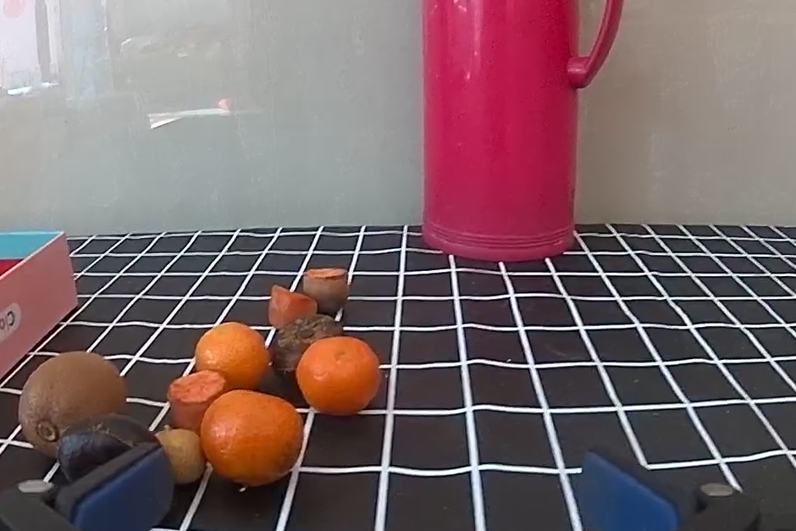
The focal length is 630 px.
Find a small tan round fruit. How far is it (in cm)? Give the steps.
Pixel: (184, 454)
Opposite edges: (174, 429), (195, 481)
Span in the image = sqrt((195 - 174)^2 + (481 - 429)^2) = 56 px
True span ≈ 2.4 cm
Depth = focal length * true span / span in the image = 630 * 2.4 / 56 = 27.0 cm
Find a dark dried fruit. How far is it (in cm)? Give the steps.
Pixel: (288, 351)
Opposite edges: (272, 364), (328, 316)
Span in the image = sqrt((328 - 272)^2 + (364 - 316)^2) = 74 px
True span ≈ 3.9 cm
Depth = focal length * true span / span in the image = 630 * 3.9 / 74 = 33.2 cm
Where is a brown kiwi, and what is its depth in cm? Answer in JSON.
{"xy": [76, 385], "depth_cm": 25.8}
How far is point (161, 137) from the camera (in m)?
0.59
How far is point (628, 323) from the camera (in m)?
0.38
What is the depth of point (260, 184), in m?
0.61
